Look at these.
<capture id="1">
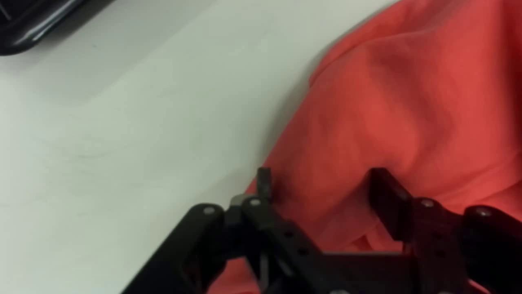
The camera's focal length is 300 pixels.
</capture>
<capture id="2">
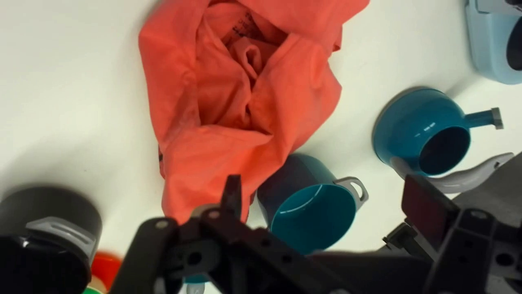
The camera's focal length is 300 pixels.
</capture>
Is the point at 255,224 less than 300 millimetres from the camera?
nope
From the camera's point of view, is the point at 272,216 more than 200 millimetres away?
yep
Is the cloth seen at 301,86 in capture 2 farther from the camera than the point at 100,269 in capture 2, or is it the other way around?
point at 100,269 in capture 2
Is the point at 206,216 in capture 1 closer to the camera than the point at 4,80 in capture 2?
yep
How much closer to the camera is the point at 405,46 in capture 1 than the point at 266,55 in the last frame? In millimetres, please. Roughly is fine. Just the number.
148
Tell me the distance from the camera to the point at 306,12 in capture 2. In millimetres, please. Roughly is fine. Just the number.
263
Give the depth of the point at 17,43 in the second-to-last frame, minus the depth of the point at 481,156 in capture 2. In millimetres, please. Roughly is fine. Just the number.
-382
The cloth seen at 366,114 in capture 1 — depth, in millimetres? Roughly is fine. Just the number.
150
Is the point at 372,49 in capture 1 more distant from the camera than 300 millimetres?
nope
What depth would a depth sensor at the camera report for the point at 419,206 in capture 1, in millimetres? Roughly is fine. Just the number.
119
